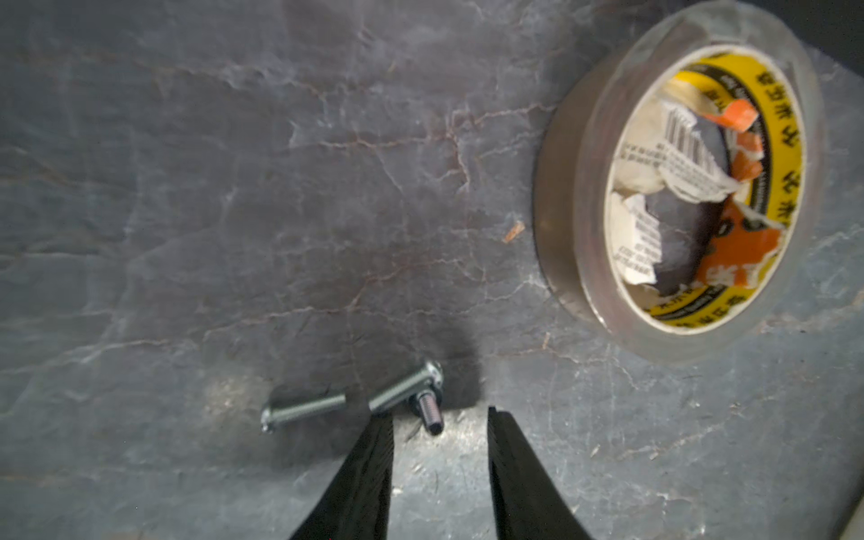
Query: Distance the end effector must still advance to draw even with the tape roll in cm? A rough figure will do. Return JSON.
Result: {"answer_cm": 4}
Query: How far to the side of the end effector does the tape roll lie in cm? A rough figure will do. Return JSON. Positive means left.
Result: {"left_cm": -8}
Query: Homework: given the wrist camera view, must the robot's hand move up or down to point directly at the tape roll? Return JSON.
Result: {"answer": "up"}
